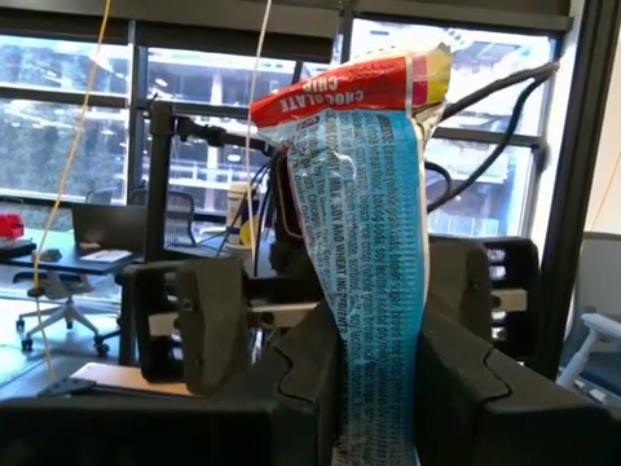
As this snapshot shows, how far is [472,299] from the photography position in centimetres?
17.4

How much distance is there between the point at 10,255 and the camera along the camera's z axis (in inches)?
71.53

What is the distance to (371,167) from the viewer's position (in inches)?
3.22

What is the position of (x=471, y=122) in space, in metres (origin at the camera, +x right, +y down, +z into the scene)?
(1.373, -0.942, 3.543)

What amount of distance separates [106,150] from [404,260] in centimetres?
378.0

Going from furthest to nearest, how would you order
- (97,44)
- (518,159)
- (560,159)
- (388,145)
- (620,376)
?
(518,159), (97,44), (620,376), (560,159), (388,145)

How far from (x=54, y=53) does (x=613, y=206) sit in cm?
423.3

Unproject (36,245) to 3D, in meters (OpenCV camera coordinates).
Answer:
(-1.291, 0.058, 1.981)

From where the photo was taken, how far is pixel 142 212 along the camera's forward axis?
7.411 feet

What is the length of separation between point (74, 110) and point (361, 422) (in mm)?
3937

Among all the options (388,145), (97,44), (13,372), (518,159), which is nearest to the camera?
(388,145)

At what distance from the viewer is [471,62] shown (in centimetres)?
340.9

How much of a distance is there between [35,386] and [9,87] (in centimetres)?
244.5

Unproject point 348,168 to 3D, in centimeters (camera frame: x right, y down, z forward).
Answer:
(0.8, -1.3, 8.2)

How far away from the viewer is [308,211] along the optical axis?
0.281 ft

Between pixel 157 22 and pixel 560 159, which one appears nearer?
pixel 560 159

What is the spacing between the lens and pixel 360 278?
8.3 centimetres

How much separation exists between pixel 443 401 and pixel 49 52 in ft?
13.56

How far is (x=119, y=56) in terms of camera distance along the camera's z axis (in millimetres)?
3314

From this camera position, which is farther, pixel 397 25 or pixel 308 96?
pixel 397 25

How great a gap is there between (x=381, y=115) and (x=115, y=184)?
3.72 metres

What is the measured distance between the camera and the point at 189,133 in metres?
1.08

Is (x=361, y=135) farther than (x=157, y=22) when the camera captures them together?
No
